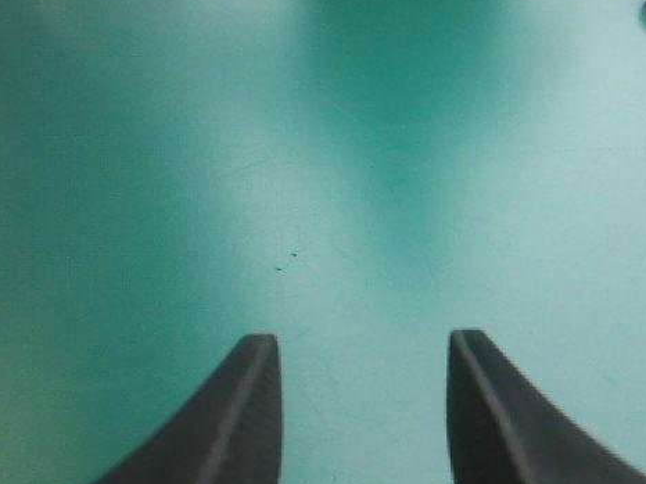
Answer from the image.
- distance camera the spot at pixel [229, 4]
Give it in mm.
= 611
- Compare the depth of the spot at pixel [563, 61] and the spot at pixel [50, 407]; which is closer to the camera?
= spot at pixel [50, 407]
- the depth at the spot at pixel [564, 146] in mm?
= 449
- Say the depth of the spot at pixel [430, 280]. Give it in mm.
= 372
